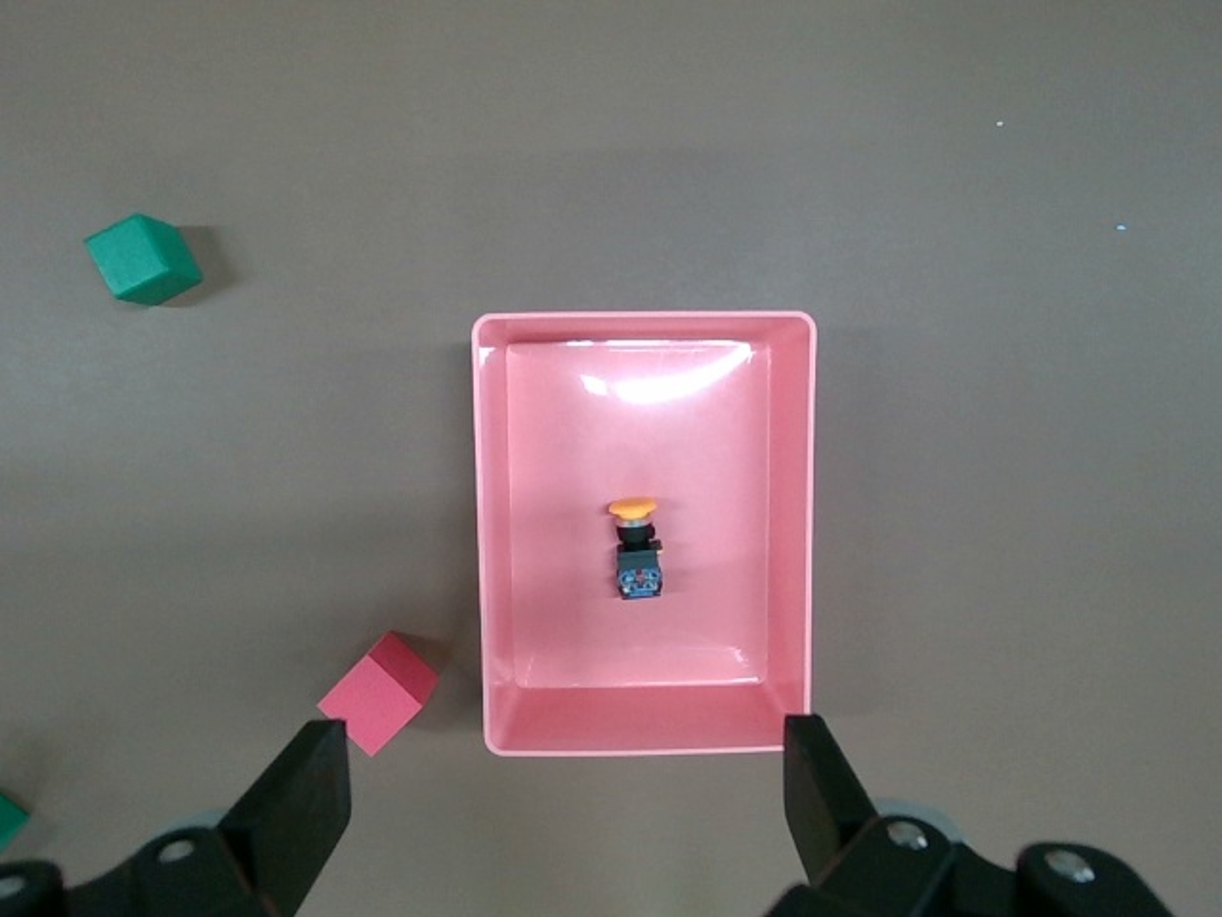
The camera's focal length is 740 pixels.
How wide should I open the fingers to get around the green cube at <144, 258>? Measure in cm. 6.9 cm.
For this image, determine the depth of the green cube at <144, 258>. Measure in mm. 553 mm.
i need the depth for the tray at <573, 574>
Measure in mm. 627 mm.
